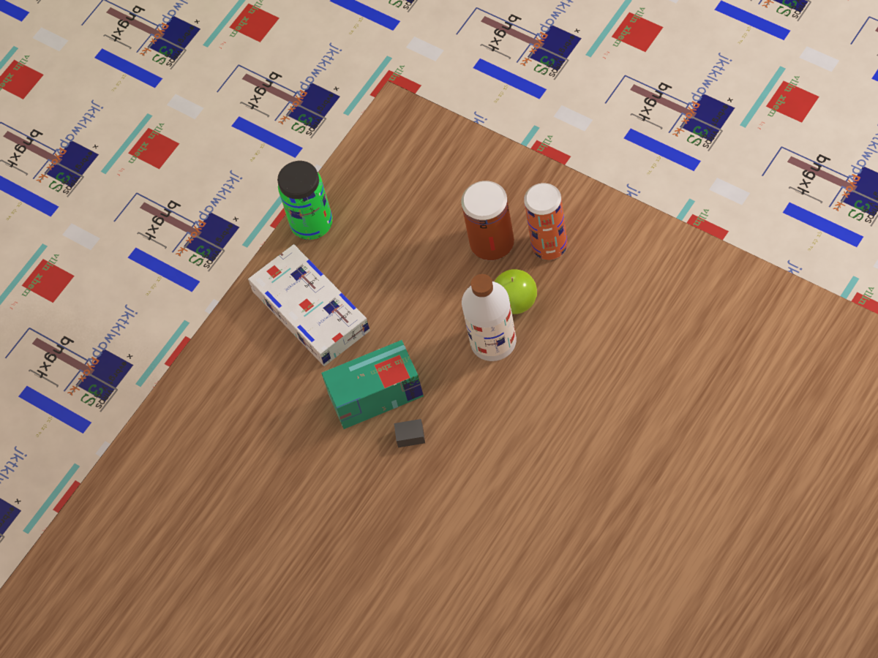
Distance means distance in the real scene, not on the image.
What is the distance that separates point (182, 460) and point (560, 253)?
2.052 feet

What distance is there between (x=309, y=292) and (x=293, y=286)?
0.03 metres

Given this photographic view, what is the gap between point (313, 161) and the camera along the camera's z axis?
4.41m

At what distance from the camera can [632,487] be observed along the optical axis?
3326 mm

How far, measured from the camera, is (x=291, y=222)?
355.5 cm

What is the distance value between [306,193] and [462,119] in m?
0.32

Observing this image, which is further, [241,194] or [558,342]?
[241,194]

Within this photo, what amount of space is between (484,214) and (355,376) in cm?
29.6

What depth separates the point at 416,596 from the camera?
3.28 meters

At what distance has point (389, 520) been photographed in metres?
3.35

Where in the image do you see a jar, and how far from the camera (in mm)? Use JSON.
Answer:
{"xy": [304, 199], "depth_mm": 3490}

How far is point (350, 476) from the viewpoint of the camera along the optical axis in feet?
11.11

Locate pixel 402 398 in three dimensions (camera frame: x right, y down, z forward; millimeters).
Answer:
(-52, 99, 3415)

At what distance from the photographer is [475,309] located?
131.66 inches

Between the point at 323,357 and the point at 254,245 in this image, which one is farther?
the point at 254,245

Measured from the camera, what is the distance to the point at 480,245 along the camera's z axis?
11.466 ft

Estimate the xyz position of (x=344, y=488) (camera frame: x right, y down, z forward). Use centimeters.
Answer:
(-13.3, 22.5, 337.7)

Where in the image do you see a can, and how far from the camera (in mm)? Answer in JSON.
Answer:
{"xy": [546, 221], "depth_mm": 3423}

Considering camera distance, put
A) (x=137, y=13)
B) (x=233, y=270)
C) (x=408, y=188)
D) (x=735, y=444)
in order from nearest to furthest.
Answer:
1. (x=735, y=444)
2. (x=408, y=188)
3. (x=233, y=270)
4. (x=137, y=13)
